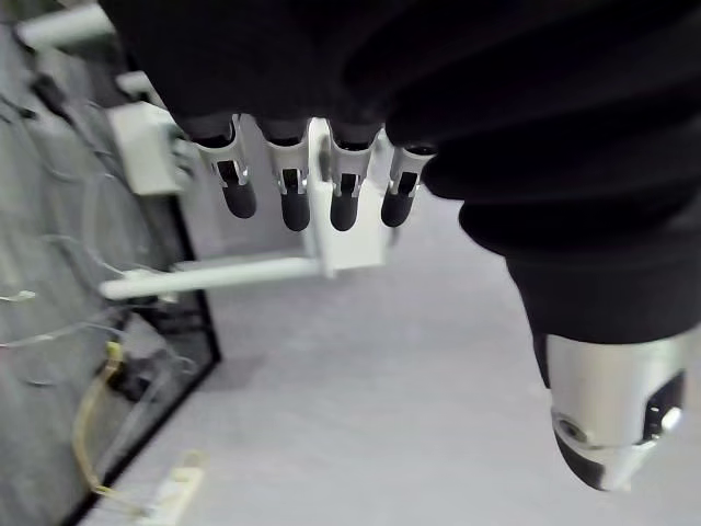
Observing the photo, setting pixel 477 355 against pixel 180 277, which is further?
pixel 477 355

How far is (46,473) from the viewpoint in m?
0.658

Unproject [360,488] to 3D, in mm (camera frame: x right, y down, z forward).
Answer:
(1, 479, 737)

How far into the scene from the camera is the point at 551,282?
67 mm

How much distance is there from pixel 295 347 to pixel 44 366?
0.886 m

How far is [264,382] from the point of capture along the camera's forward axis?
4.066 ft

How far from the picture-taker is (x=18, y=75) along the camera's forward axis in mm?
672

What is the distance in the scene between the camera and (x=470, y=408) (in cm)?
96.1

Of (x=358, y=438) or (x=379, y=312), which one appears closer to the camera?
(x=358, y=438)

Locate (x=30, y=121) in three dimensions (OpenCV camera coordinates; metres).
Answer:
(-0.703, -0.322, 0.693)

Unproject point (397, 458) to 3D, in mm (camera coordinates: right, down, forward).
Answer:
(90, 454, 809)

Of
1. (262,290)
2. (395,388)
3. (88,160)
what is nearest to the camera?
(88,160)

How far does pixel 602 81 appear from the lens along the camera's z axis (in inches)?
1.59

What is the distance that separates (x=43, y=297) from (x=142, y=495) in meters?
0.510

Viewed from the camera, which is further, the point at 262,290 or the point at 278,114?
the point at 262,290

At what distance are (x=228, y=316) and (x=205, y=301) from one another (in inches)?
7.52

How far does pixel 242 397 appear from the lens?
116.1 cm

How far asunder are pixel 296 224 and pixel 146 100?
1.139m

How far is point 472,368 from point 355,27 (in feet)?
4.058

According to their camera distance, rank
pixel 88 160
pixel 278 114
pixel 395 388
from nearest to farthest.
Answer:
pixel 278 114, pixel 88 160, pixel 395 388

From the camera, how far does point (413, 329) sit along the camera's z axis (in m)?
1.371

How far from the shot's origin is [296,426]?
3.184 feet

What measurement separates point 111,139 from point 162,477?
2.915ft
